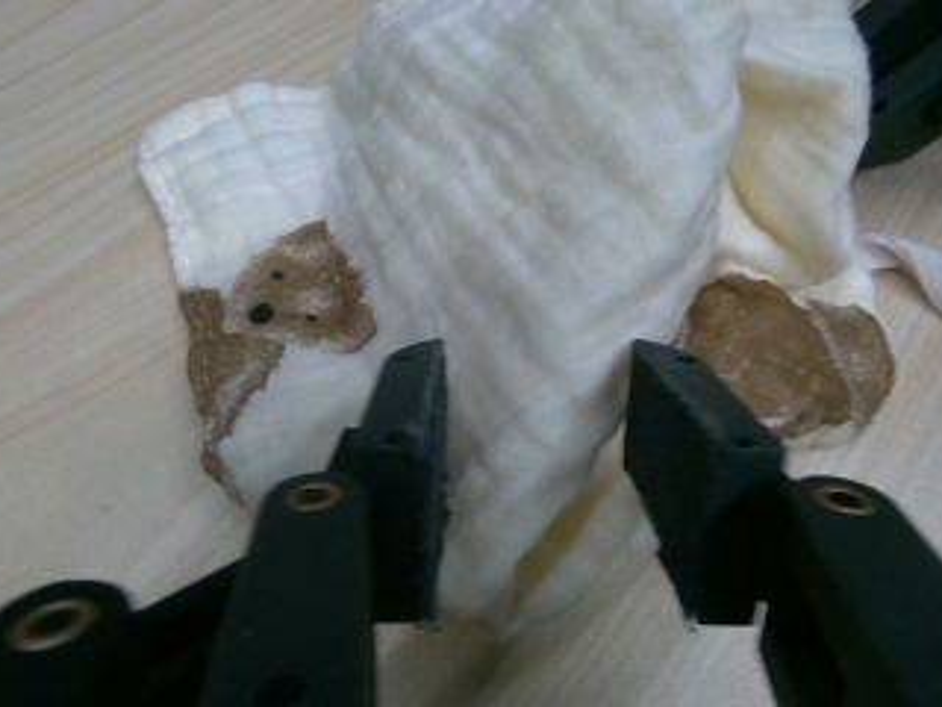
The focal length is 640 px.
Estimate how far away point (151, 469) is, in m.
0.121
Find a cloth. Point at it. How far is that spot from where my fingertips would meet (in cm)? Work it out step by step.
Where the fingertips would meet: at (537, 396), depth ≈ 11.4 cm
Cloth: at (557, 163), depth ≈ 11.0 cm
Forward = object depth − fingertip depth = 11.0 − 11.4 = -0.4 cm
Right of the fingertips ≈ 0.3 cm
Down from the fingertips ≈ -4.0 cm
Total distance = √(forward² + right² + down²) = √((-0.4)² + 0.3² + (-4.0)²) = 4.0 cm
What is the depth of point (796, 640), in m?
0.064
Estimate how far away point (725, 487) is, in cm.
6.9
